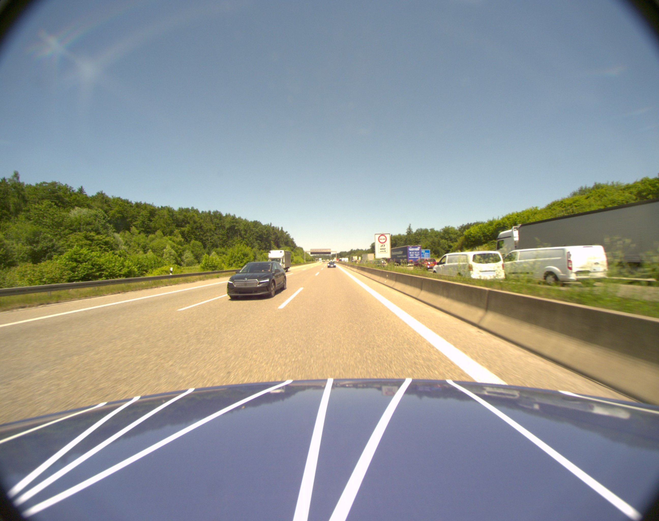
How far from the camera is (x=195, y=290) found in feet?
49.8

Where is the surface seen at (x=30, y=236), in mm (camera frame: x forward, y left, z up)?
(33002, 42898, 3710)

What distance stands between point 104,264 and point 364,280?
26.6 metres

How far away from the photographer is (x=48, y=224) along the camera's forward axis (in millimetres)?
36593

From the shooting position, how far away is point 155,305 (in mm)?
9713

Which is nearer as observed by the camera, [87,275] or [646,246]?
[646,246]

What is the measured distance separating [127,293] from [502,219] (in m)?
50.6

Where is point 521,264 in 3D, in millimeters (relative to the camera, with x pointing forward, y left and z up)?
(13508, -11100, -60)

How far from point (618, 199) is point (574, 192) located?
39.1 meters

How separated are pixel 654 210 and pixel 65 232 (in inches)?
2499

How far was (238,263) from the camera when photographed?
44.8 meters

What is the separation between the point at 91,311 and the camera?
885 centimetres

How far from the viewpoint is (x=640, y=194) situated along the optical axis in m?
22.7

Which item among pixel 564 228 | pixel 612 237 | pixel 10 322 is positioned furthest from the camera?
pixel 564 228

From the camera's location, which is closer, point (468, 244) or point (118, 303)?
point (118, 303)

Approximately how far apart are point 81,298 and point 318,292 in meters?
11.9

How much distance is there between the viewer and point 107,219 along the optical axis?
5039 centimetres

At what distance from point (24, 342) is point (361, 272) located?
76.0 ft

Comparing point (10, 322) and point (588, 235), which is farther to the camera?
point (588, 235)

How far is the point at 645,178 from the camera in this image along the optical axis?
23.4 m

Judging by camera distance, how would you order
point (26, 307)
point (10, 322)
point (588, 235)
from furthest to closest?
1. point (588, 235)
2. point (26, 307)
3. point (10, 322)

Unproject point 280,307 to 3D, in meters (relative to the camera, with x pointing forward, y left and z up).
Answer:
(8.44, 1.83, -1.62)

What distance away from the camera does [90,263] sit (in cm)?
2330
